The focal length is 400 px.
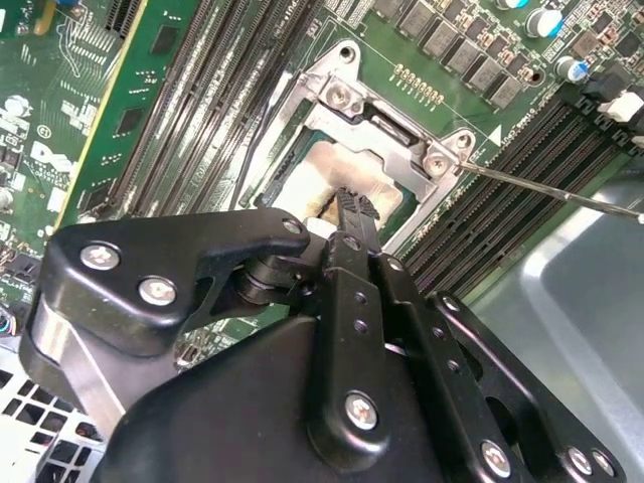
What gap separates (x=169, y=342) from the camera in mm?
69

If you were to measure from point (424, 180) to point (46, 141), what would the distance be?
0.149 meters

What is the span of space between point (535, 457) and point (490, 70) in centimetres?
11.6

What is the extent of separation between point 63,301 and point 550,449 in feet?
0.316

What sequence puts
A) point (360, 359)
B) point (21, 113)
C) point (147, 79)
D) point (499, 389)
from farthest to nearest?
point (21, 113) → point (147, 79) → point (499, 389) → point (360, 359)

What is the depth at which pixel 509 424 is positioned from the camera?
9.4 cm

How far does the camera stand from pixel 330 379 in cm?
6.5

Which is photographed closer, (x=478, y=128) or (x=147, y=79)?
(x=147, y=79)

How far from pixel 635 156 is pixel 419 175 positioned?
79 mm

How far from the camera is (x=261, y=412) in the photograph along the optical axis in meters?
0.061

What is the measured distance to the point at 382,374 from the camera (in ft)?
0.239

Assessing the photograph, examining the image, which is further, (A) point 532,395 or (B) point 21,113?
(B) point 21,113

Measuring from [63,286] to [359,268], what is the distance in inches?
2.79

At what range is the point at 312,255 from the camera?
116 mm

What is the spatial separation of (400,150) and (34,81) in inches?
5.40

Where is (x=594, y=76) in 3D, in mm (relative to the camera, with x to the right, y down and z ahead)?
(95, -56, 136)

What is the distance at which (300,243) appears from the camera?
11.0cm

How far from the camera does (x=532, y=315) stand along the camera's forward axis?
6.63 inches

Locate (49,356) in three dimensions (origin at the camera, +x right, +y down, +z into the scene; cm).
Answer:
(-4.9, 2.1, 7.2)

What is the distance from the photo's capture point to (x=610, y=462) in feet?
0.275

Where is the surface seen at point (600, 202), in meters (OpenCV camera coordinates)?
(0.072, -0.009, 0.101)

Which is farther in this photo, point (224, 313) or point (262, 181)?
point (262, 181)

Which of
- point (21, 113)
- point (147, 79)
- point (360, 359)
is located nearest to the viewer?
point (360, 359)
